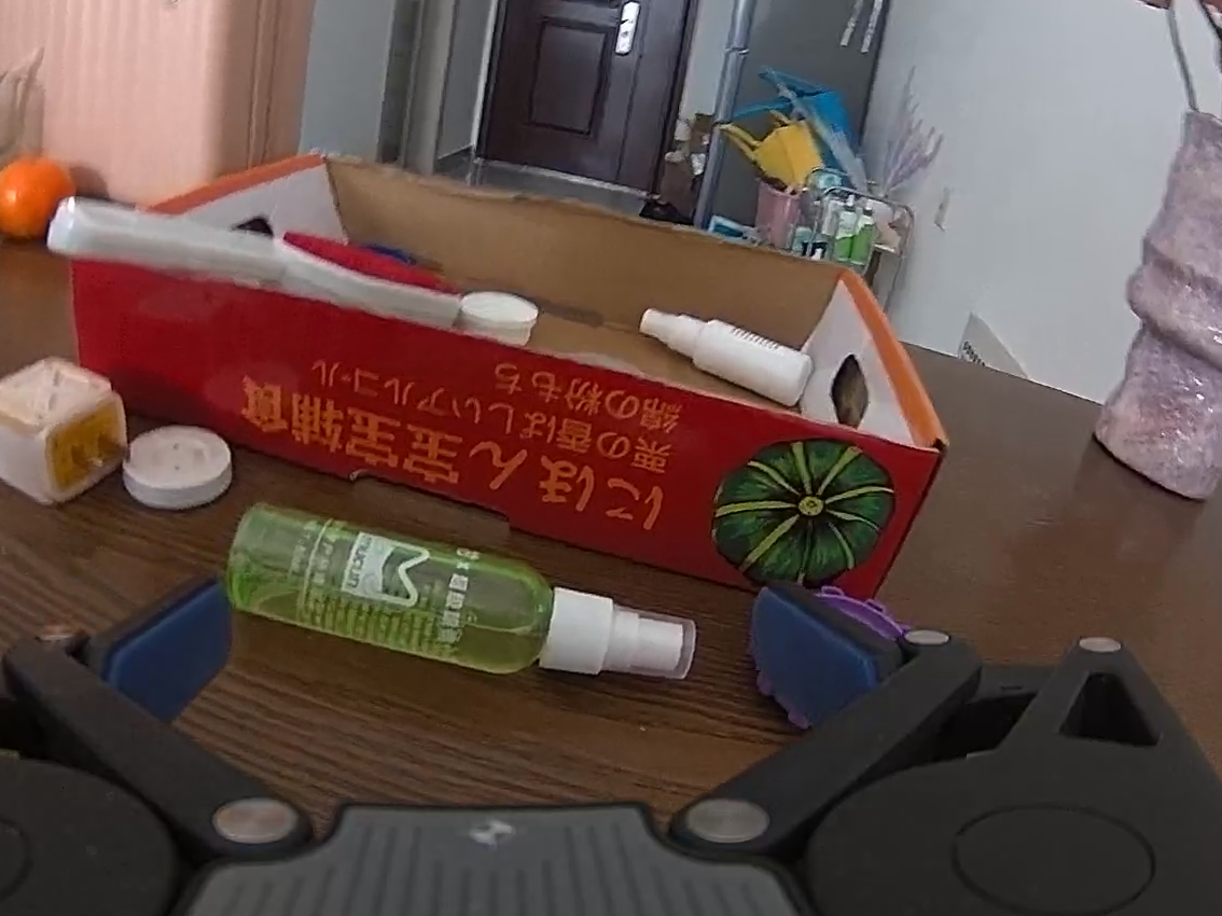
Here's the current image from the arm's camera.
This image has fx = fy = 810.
Operator: If the photo is rotated 180 degrees, on which side of the round white lid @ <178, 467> does the green spray bottle @ <489, 613> appear, left or right?
Robot: left
Operator: If you read the image row by row starting at the bottom edge, which of the orange @ <28, 190> or the green spray bottle @ <489, 613> comes up first?
Robot: the green spray bottle
Operator: Suppose the frame gets spun around a half turn. Would the round white lid then be to the left or right of the green spray bottle @ <489, 613>?
Robot: right
